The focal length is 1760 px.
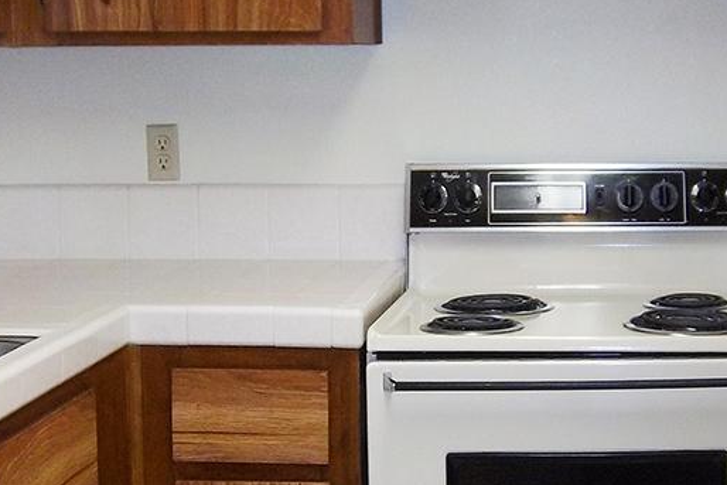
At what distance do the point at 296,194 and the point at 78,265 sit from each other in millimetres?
442

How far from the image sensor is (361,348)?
277cm

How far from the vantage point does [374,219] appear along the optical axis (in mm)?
3402

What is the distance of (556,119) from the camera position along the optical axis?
3374 mm

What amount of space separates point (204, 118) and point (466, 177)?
1.74 feet

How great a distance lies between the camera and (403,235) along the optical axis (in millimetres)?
3396

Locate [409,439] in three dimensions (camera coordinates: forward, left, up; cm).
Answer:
(274, -7, -30)

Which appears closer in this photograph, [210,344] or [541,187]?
[210,344]

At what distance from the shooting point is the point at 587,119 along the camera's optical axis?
3372mm

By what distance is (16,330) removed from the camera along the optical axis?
254 centimetres

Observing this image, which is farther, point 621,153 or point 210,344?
point 621,153

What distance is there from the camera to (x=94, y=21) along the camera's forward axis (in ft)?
10.0

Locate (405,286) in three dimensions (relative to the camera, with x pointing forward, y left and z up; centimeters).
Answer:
(330, -8, -8)

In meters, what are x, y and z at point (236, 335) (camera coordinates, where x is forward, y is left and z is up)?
(2.76, 0.20, -0.15)

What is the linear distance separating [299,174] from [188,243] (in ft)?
0.84

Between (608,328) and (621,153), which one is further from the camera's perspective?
(621,153)

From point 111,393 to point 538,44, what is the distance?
116cm

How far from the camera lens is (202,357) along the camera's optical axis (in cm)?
277

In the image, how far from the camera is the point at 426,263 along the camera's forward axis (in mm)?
3306

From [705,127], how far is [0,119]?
137 centimetres

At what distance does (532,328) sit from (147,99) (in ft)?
3.28
